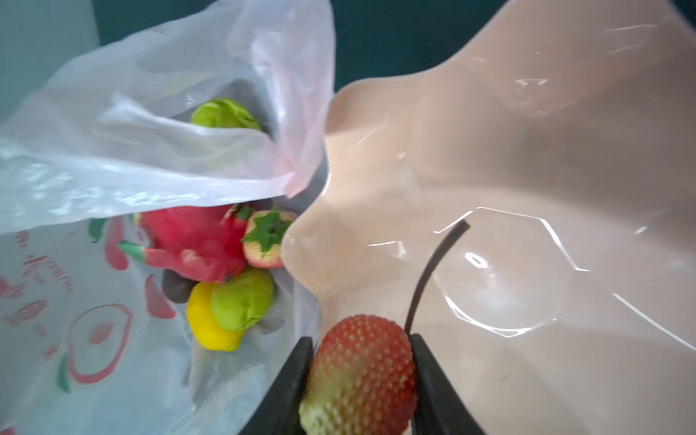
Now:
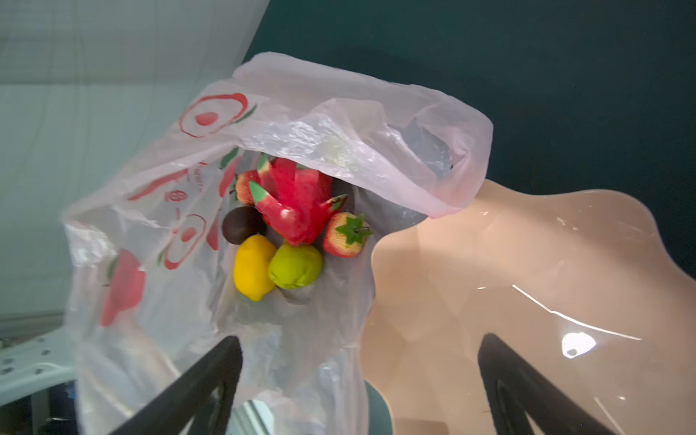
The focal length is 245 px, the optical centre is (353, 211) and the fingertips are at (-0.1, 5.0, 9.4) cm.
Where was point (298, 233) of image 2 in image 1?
[212, 271]
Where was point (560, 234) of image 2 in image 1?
[506, 105]
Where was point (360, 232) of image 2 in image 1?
[277, 229]
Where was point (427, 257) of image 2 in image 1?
[357, 222]
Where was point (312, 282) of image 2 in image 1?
[272, 304]
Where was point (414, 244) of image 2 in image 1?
[329, 215]
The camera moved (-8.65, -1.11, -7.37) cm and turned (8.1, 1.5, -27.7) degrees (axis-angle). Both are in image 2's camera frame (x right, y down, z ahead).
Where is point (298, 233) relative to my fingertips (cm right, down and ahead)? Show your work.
Match in image 1: (212, 271)
Lens distortion: small
Corrected for the turn = (212, 271) rotated by (-8.1, -1.5, 27.7) degrees = (179, 230)
Shift in x = 179 - 298 = -119 px
Pixels from centre = 179 - 353 = -174 px
Depth = (focal length · move right - pixels from centre · move ahead) / shift = (245 · (-8.65) - (-174) · (-7.37)) / (-119) = (-2119.25 - 1282.38) / (-119) = -3401.63 / (-119) = 28.6 cm
Right of the camera = (x - centre x) · depth / focal length = (298 - 353) · 28.6 / 245 = -6.4 cm
Down from the camera = (y - centre y) · depth / focal length = (233 - 211) · 28.6 / 245 = 2.6 cm
From the fingertips = (right, down, depth) - fingertips = (-6.4, 2.6, 28.6) - (-0.1, 5.0, 9.4) = (-6.3, -2.4, 19.2) cm
If I closed now, would that point be between the fingertips? no
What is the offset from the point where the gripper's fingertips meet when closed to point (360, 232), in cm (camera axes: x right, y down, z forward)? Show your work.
Match in image 1: (277, 229)
Lens distortion: small
Corrected for the turn = (277, 229) rotated by (-8.1, -1.5, 27.7) degrees = (261, 223)
Shift in x = 261 - 360 = -99 px
Pixels from centre = 261 - 353 = -92 px
Depth = (focal length · move right - pixels from centre · move ahead) / shift = (245 · (-8.65) - (-92) · (-7.37)) / (-99) = (-2119.25 - 678.04) / (-99) = -2797.29 / (-99) = 28.3 cm
Right of the camera ≈ 0.8 cm
Down from the camera ≈ 2.2 cm
From the fingertips = (right, down, depth) - fingertips = (0.8, 2.2, 28.3) - (-0.1, 5.0, 9.4) = (0.9, -2.8, 18.9) cm
If I closed now, would that point be between the fingertips? no
